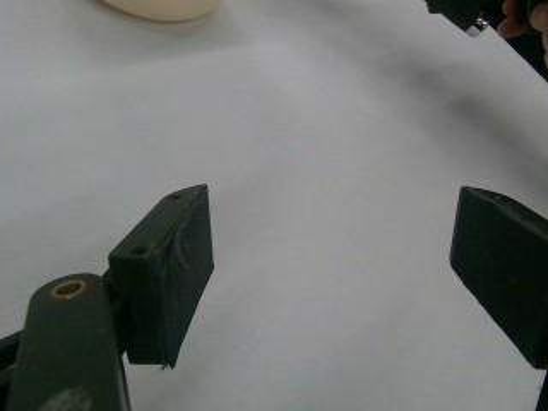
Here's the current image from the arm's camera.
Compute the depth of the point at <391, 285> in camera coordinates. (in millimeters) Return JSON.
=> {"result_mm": 204}
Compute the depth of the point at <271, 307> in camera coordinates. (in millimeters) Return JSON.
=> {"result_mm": 170}
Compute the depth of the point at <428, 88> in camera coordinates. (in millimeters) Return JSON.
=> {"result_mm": 330}
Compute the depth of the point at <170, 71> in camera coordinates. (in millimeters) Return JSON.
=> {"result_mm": 216}
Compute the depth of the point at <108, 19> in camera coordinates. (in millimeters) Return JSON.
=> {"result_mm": 217}
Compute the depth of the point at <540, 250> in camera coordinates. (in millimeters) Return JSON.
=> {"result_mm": 72}
